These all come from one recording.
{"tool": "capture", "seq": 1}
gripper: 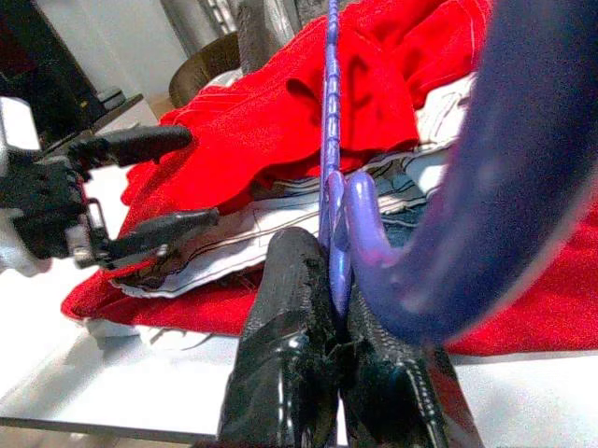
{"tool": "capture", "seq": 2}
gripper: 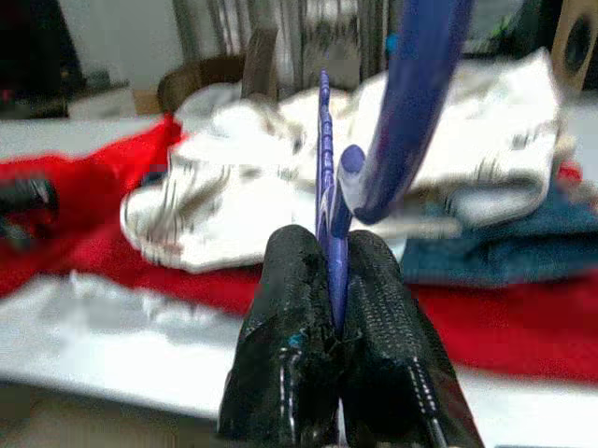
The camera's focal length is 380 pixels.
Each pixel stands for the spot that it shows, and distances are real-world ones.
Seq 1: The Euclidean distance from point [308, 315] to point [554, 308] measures 18.5 centimeters.
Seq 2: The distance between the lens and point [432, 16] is 4.1 centimeters.
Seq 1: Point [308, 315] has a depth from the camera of 6.1 centimeters.
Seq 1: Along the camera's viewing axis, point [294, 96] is 25.7 centimeters out.
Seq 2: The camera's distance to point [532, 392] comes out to 19.7 centimeters.
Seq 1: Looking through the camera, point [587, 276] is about 18.8 centimeters away.
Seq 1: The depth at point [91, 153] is 24.2 centimeters.
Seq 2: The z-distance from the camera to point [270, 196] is 30.4 centimeters.
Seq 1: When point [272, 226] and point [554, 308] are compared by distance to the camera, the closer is point [554, 308].
